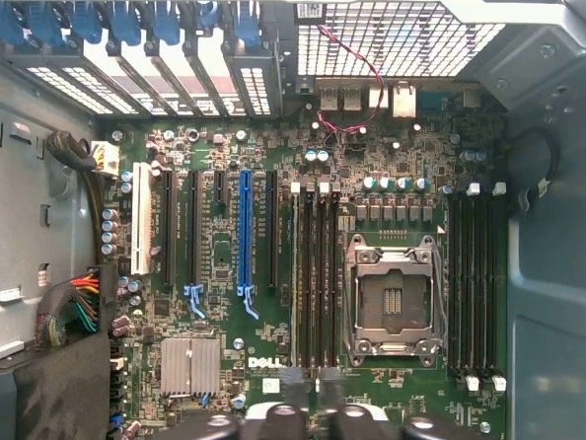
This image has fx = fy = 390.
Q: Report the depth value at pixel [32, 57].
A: about 0.209 metres
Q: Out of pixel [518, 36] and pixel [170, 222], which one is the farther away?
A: pixel [170, 222]
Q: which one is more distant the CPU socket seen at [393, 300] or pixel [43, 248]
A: the CPU socket seen at [393, 300]
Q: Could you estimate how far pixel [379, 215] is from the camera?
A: about 0.306 metres
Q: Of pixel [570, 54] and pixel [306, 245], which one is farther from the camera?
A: pixel [306, 245]
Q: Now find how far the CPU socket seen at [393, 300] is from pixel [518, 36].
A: about 0.192 metres
